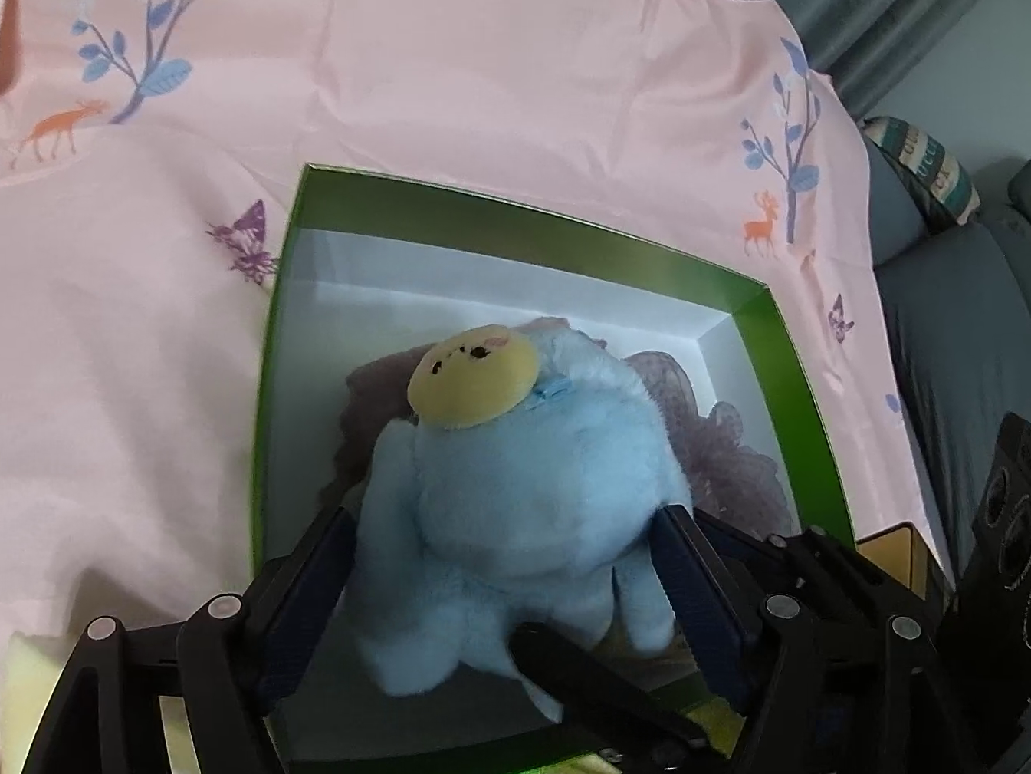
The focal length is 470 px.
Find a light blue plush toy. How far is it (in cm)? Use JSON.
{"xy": [517, 498], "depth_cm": 9.6}
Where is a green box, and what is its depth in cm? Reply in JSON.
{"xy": [524, 229], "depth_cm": 20.0}
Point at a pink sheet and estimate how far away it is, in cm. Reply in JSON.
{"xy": [433, 60], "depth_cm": 27.5}
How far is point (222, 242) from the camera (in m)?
0.188
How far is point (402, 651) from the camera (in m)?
0.100
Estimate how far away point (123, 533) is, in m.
0.127
